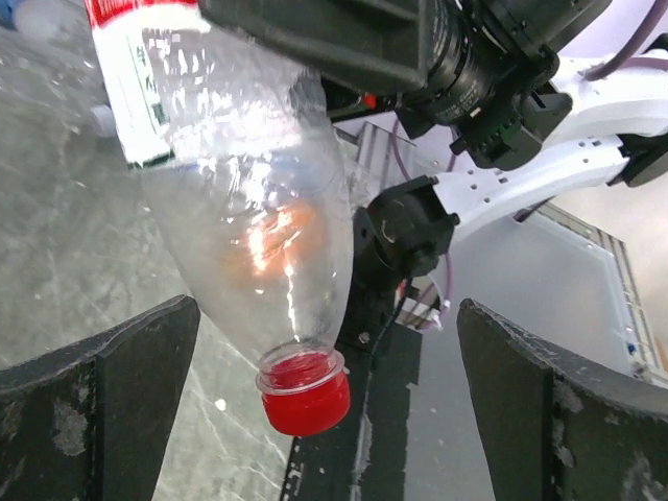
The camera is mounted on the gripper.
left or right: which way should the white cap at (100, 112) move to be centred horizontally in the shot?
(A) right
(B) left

A

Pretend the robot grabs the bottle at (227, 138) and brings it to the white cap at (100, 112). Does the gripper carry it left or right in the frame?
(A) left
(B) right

A

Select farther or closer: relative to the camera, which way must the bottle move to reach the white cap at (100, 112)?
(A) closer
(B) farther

B

